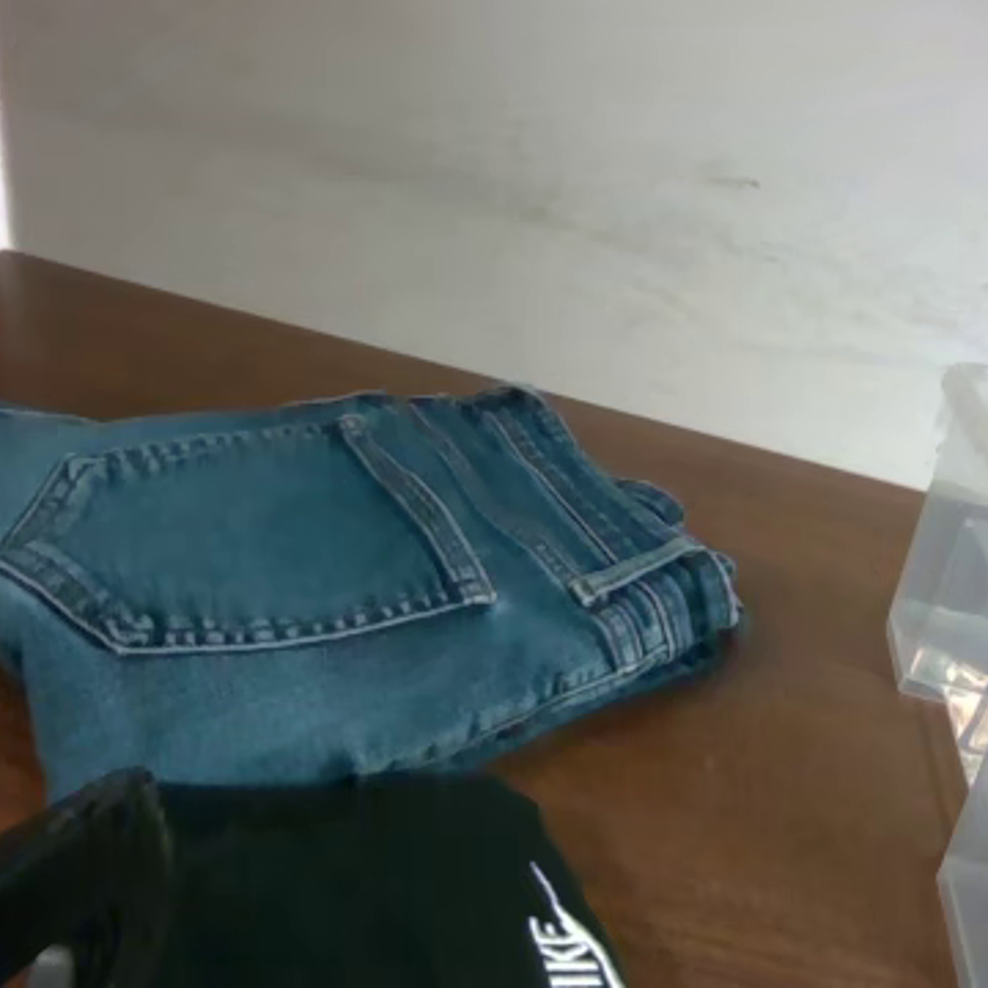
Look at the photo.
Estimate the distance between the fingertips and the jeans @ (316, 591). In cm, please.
23.8

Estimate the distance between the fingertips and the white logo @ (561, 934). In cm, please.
15.9

